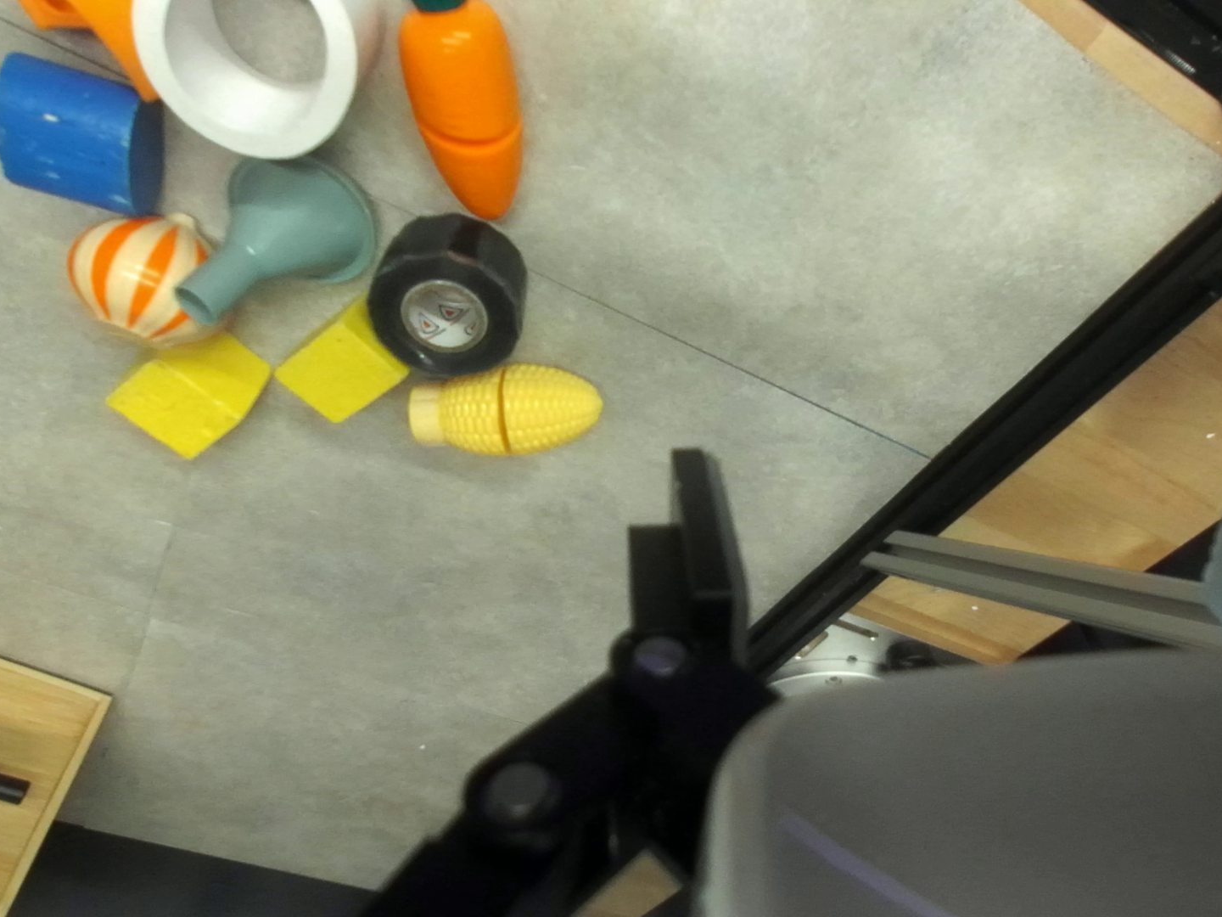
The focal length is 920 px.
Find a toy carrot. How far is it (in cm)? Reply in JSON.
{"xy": [451, 42], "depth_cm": 26.9}
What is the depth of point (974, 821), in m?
0.069
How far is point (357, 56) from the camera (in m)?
0.262
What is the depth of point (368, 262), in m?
0.344
